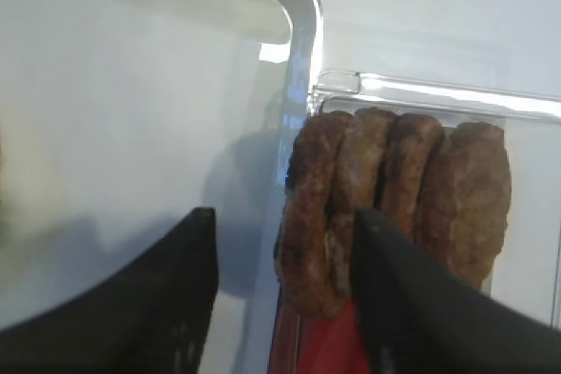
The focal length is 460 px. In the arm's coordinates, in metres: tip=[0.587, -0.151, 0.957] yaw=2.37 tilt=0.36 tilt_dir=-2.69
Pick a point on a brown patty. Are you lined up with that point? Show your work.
Brown patty: at (300, 259)
Where the gripper would land: (254, 184)
Error right in the image ≈ 0.012 m
Error up in the image ≈ -0.018 m
Image right, in the arm's axes = (cos(yaw), sin(yaw)) = (cos(2.37), sin(2.37)) = (-0.717, 0.697)
Image up, in the arm's axes = (-sin(yaw), cos(yaw)) = (-0.697, -0.717)
Move = error right * image right + error up * image up = 0.012 * (-0.717, 0.697) + (-0.018) * (-0.697, -0.717) = (0.004, 0.021) m
Target = tip + move = (0.587, -0.151) + (0.004, 0.021) = (0.591, -0.130) m
Distance to move = sqrt(0.004^2 + 0.021^2) = 0.021 m
Lined up (within 0.02 m)? 0.021 >= 0.02, so no
